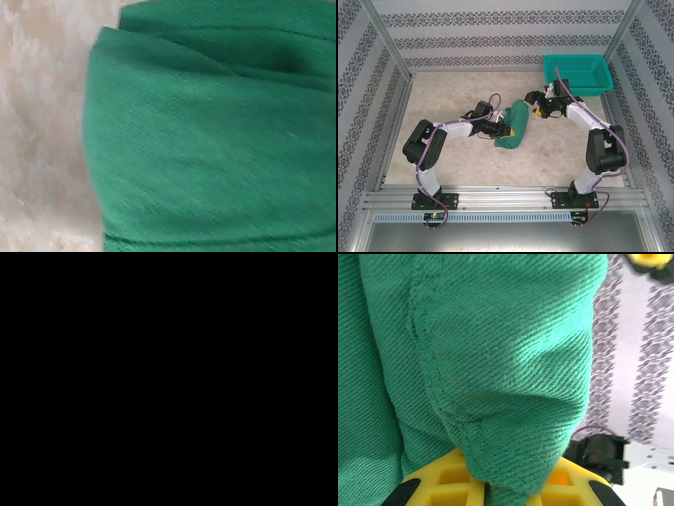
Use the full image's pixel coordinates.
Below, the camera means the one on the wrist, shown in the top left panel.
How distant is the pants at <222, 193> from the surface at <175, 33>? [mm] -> 54 mm
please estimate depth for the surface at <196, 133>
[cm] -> 13.9 cm
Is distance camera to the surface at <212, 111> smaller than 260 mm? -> yes
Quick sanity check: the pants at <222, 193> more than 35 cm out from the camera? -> no
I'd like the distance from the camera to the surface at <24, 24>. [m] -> 0.407 m
